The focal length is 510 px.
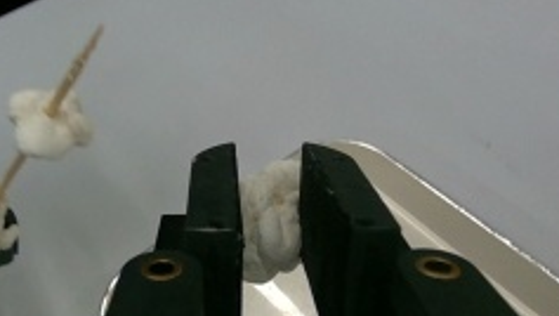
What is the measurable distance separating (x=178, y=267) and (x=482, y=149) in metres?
0.22

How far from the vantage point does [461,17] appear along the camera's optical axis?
337 millimetres

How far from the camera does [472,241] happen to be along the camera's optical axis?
0.22m

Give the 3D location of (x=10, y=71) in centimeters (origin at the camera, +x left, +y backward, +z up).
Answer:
(21.0, -37.9, 6.7)

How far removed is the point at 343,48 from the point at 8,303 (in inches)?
9.57

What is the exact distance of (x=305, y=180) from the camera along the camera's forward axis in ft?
0.32

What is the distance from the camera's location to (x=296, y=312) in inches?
8.45

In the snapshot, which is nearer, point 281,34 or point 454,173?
point 454,173

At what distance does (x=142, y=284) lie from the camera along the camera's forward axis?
6.5cm

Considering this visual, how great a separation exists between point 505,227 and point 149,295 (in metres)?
0.20

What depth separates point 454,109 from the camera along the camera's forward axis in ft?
0.93

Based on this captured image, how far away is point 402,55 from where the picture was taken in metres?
0.32

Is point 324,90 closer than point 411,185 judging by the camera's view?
No

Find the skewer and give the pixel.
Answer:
(79, 64)

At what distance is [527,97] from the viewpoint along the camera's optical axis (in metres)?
0.28

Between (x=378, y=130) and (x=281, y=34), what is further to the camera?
(x=281, y=34)

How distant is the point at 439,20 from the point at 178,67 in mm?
174

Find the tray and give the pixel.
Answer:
[484, 260]

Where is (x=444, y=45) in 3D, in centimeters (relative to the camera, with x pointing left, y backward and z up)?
(-9.8, -32.0, 6.8)
